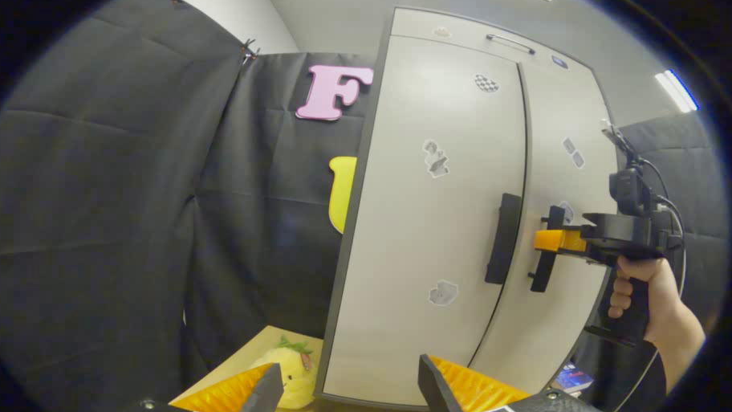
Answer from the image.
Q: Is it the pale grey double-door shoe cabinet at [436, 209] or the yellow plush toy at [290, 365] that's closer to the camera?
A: The pale grey double-door shoe cabinet.
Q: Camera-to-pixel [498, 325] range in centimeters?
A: 35.3 cm.
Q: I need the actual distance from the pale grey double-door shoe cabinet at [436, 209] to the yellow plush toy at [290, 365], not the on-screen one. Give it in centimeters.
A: 48.0 cm.
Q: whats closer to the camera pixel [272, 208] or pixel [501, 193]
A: Pixel [501, 193].
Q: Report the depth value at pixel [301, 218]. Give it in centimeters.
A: 87.2 cm.
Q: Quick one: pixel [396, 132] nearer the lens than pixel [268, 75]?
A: Yes.
